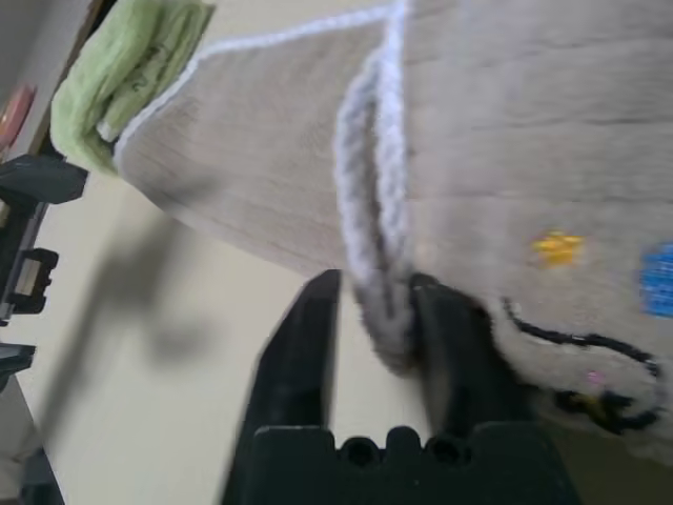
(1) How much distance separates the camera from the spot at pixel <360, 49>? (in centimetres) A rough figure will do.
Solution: ~19 centimetres.
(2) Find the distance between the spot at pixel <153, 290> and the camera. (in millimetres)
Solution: ~287 millimetres.
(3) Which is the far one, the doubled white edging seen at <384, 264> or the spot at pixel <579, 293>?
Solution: The doubled white edging seen at <384, 264>.
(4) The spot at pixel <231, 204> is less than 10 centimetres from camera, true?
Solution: No.
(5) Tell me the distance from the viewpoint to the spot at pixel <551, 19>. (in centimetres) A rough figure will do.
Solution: ~13 centimetres.
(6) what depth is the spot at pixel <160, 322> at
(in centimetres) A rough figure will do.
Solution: ~27 centimetres.
